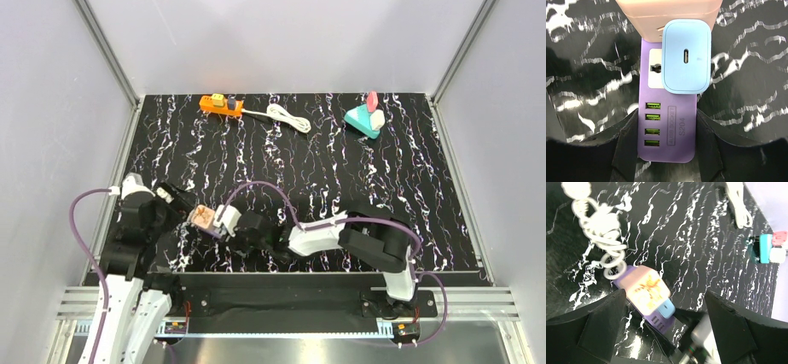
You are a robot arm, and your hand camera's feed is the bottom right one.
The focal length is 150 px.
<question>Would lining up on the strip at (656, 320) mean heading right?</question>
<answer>nope</answer>
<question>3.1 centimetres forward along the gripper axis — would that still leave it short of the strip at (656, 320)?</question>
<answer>yep</answer>
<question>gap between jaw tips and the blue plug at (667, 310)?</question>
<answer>about 128 millimetres</answer>
